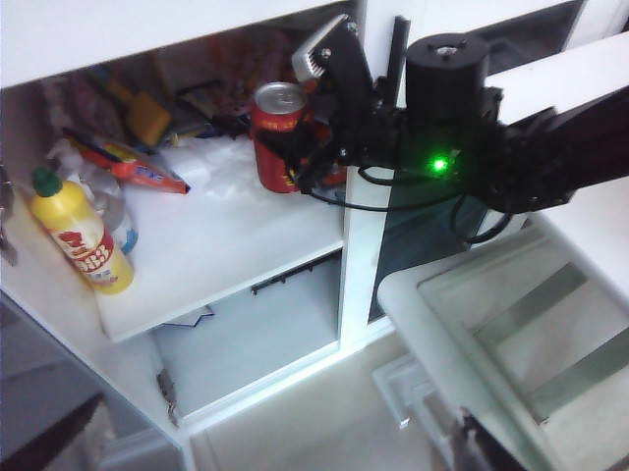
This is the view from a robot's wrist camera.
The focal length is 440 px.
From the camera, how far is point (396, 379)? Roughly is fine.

about 44 in

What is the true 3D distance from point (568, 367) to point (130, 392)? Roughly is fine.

about 26 in

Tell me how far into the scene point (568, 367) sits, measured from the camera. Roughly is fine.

about 28 in

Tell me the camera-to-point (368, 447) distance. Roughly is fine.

about 40 in

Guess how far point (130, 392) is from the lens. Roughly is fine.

about 26 in

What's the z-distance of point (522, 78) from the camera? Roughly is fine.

about 21 in

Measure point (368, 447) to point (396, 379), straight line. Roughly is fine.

about 7 in

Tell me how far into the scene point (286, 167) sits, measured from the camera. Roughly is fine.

about 16 in

